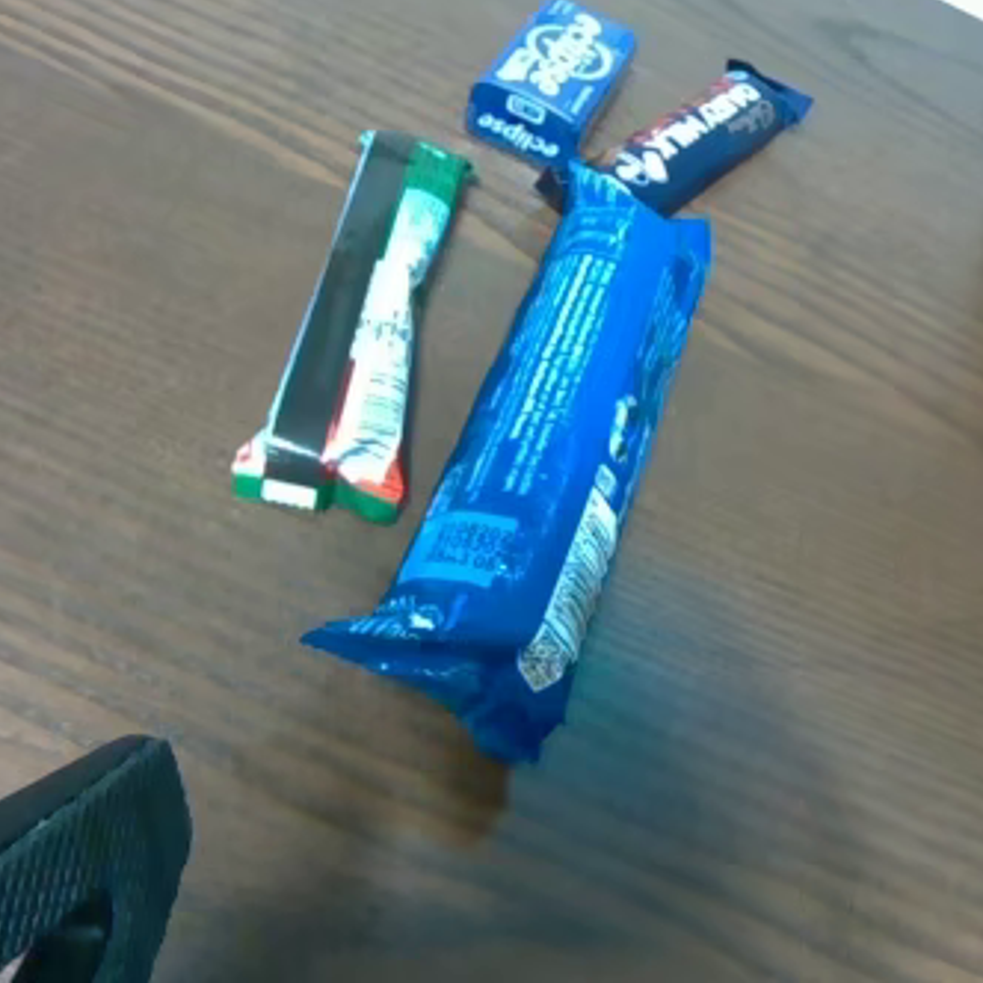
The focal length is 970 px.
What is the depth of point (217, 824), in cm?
18.6
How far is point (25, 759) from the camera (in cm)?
18.2
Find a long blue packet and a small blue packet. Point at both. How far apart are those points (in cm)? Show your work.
Long blue packet: at (475, 626), depth ≈ 18.6 cm
Small blue packet: at (546, 84), depth ≈ 32.9 cm
Offset in the image plane ≈ 16.0 cm
Depth offset = 32.9 - 18.6 = 14.3 cm
Distance = √(offset in the image plane² + depth offset²) = √(16.0² + 14.3²) = 21.5 cm
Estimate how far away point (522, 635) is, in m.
0.188
